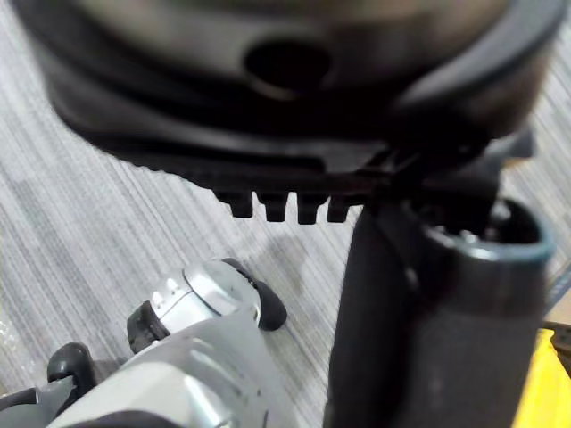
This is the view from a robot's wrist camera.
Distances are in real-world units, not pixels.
<question>What's the straight distance from point <444, 211> over to point <285, 176>? A rough figure will do.</question>
<answer>around 33 millimeters</answer>
<question>Of the two, point <219, 20> and point <305, 240>, which one is farther back?</question>
<answer>point <305, 240></answer>
<question>Distance from camera to point <108, 267>: does it exceed 400 millimeters?</question>
<answer>yes</answer>
